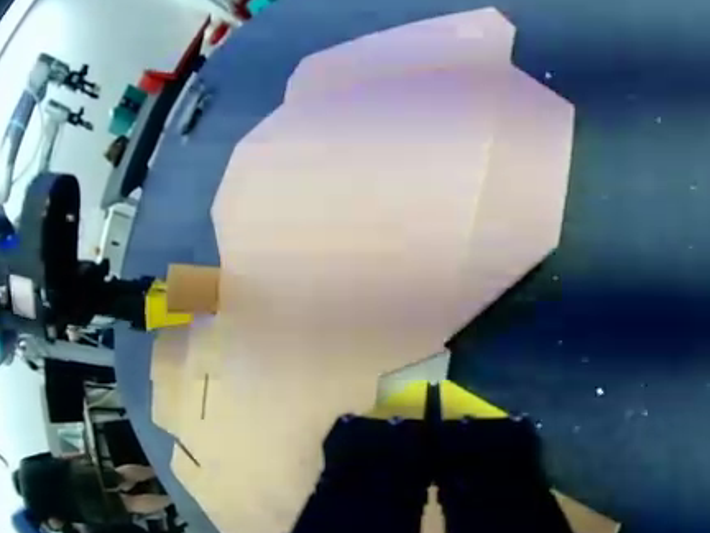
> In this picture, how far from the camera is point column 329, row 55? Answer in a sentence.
Point column 329, row 55 sits about 0.237 m away.
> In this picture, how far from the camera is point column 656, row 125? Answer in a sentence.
Point column 656, row 125 sits about 0.088 m away.
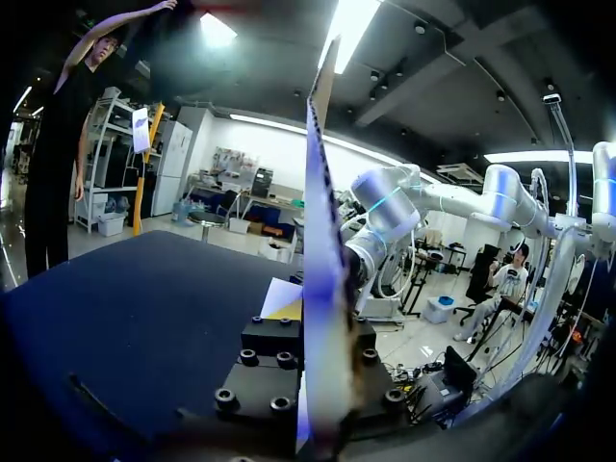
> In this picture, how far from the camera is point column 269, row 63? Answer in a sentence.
Point column 269, row 63 sits about 2.741 m away.
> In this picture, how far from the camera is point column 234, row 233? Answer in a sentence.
Point column 234, row 233 sits about 3.869 m away.
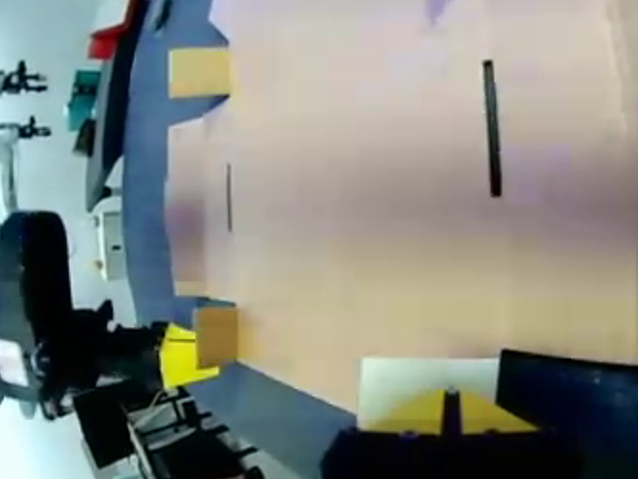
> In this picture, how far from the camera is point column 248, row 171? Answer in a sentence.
Point column 248, row 171 sits about 0.240 m away.
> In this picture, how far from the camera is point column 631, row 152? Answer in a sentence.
Point column 631, row 152 sits about 0.077 m away.
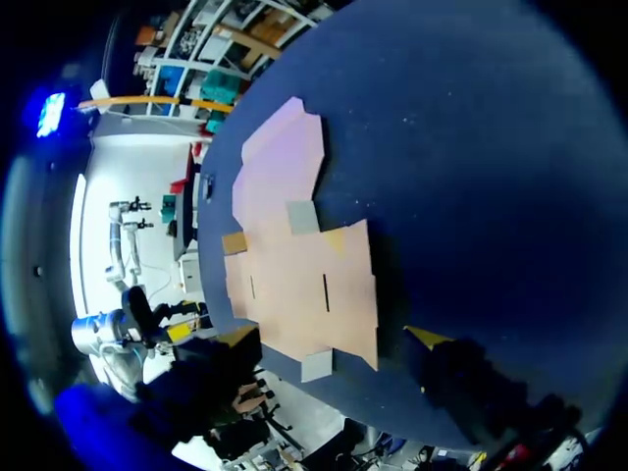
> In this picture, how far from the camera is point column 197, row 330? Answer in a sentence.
Point column 197, row 330 sits about 1.565 m away.
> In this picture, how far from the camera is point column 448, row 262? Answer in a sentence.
Point column 448, row 262 sits about 0.142 m away.
